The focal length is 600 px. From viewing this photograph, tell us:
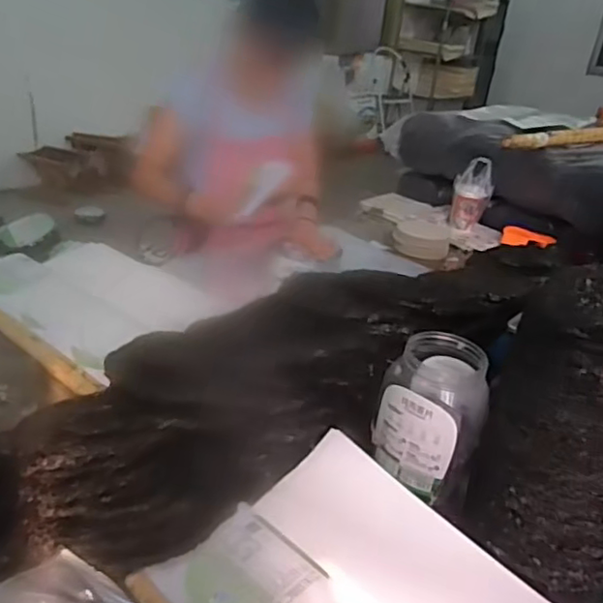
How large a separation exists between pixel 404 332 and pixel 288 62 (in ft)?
2.842

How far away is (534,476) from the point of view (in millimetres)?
687

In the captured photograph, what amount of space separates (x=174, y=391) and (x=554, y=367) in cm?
42.9

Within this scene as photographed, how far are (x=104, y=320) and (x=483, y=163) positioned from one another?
1.153 m

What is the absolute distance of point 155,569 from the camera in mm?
669

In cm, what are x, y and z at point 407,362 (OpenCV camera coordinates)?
(14.6, 8.4, 83.0)

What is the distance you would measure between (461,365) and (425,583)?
0.278 metres

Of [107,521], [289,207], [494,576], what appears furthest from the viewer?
[289,207]

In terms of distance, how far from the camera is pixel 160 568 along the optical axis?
0.670 m

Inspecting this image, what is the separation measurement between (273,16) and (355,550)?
1.170 metres

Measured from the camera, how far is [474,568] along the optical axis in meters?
0.728

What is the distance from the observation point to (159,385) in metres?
0.689

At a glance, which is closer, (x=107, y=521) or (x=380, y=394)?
(x=107, y=521)

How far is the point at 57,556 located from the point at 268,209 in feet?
3.254

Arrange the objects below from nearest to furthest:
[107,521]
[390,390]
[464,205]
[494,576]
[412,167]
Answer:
[107,521], [494,576], [390,390], [464,205], [412,167]

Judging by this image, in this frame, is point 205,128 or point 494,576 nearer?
point 494,576

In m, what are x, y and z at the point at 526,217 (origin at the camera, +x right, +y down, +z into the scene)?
(0.617, -0.231, 1.652)

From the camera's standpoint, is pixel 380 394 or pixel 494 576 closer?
pixel 494 576

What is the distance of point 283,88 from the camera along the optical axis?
4.783 feet

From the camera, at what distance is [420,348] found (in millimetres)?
828

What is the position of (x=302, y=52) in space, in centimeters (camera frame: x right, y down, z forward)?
(0.3, -58.5, 142.2)

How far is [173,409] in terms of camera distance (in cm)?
69.3

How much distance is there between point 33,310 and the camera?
1.081 metres
